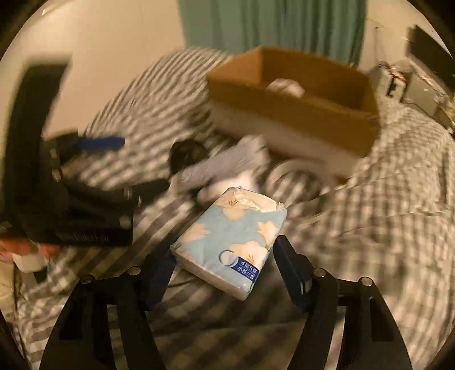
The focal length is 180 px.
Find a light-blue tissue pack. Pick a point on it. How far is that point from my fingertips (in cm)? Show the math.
Where the fingertips would meet: at (228, 239), depth ≈ 12.9 cm
Light-blue tissue pack: at (230, 244), depth ≈ 9.4 cm
Ahead = object depth - fingertip depth = 9.4 - 12.9 = -3.5 cm
Right of the fingertips ≈ 0.1 cm
Down from the fingertips ≈ -0.7 cm
Distance = √(ahead² + right² + down²) = √((-3.5)² + 0.1² + (-0.7)²) = 3.6 cm
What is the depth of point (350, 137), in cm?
14.2
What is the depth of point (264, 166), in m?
0.234
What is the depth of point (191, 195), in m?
0.199
